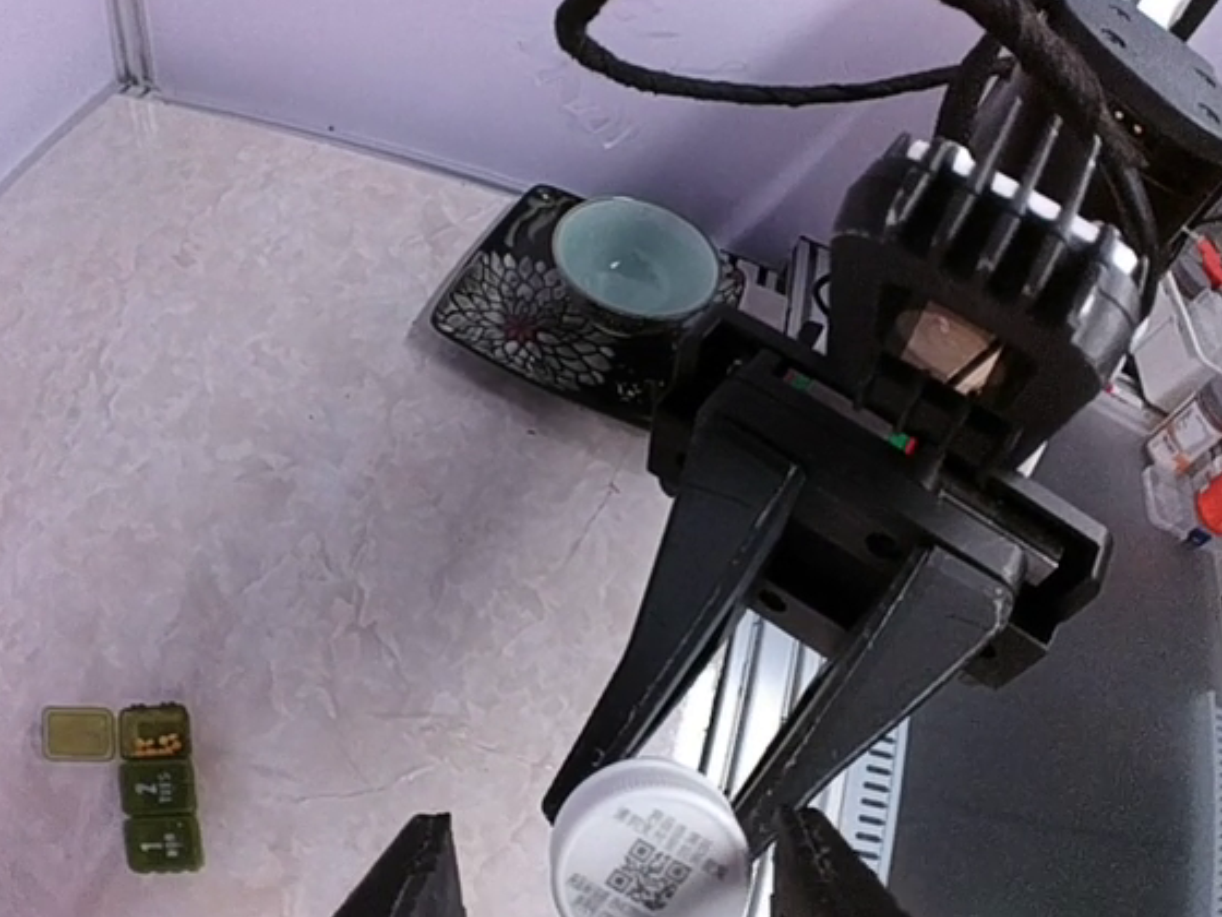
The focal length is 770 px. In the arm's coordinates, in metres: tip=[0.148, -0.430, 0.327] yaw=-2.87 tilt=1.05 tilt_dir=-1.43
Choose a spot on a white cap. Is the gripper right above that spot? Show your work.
White cap: at (651, 854)
Spot straight below the gripper: (615, 845)
Error right in the picture ≈ 0.003 m
Error up in the picture ≈ -0.002 m
Picture right, in the arm's axes = (cos(yaw), sin(yaw)) = (cos(-2.87), sin(-2.87)) = (-0.963, -0.268)
Picture up, in the arm's axes = (-sin(yaw), cos(yaw)) = (0.268, -0.963)
Move = error right * picture right + error up * picture up = 0.003 * (-0.963, -0.268) + (-0.002) * (0.268, -0.963) = (-0.003, 0.001) m
New position = tip + move = (0.148, -0.430) + (-0.003, 0.001) = (0.145, -0.429) m
Length of the move = sqrt((-0.003)^2 + 0.001^2) = 0.003 m
Lined up (within 0.02 m)? 0.003 < 0.02, so yes
